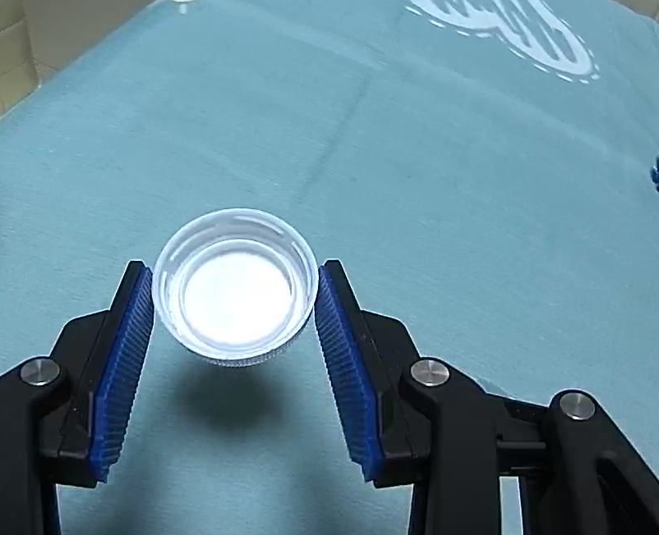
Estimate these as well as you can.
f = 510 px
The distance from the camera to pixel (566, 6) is 38 centimetres.
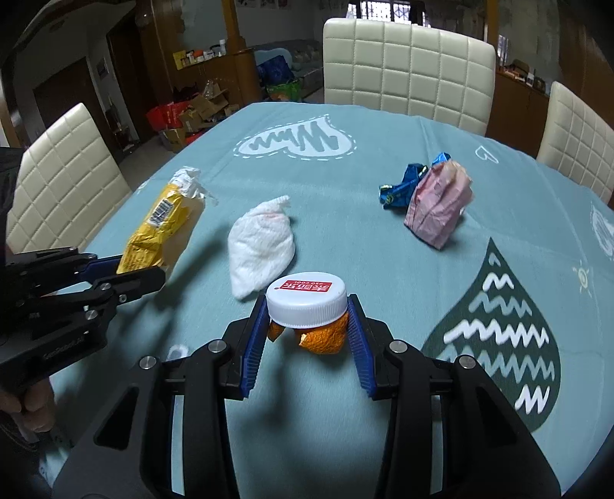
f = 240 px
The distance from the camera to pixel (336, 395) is 12 centimetres.
